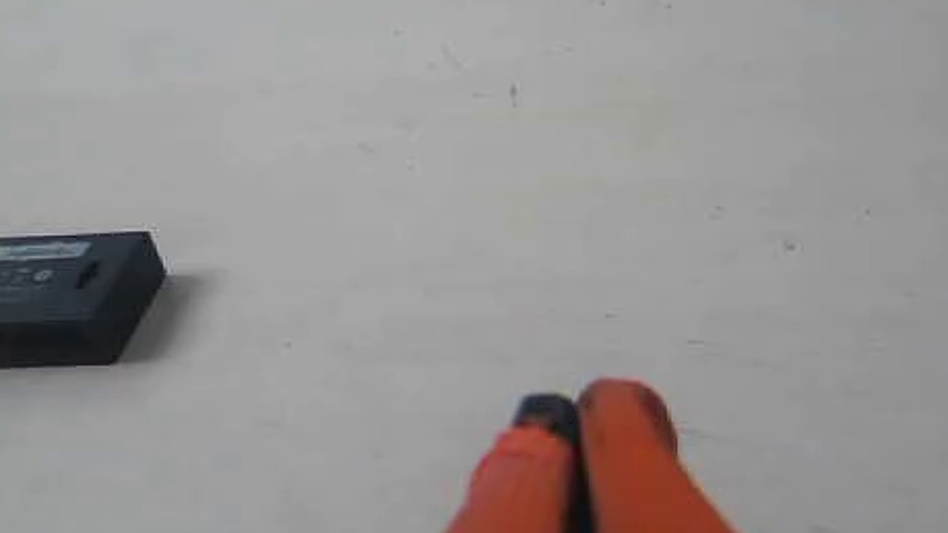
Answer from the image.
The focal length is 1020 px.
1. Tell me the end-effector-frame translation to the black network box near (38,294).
Left by 200 mm, then down by 95 mm, then forward by 254 mm
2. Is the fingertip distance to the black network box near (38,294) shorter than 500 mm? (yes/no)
Yes
